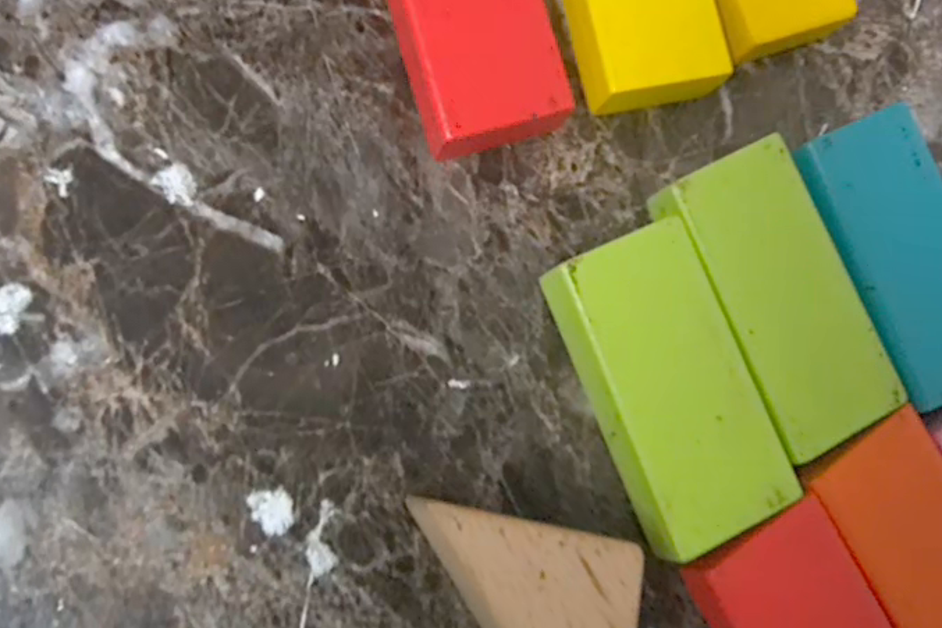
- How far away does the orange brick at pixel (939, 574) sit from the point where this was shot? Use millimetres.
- The range from the camera to the orange brick at pixel (939, 574) is 193 millimetres.
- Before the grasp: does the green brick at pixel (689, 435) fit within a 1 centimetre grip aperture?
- No
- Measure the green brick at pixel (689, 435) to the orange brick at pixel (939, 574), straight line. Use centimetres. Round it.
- The green brick at pixel (689, 435) and the orange brick at pixel (939, 574) are 6 centimetres apart.
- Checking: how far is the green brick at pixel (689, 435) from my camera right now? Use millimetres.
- From the lens, the green brick at pixel (689, 435) is about 188 millimetres away.
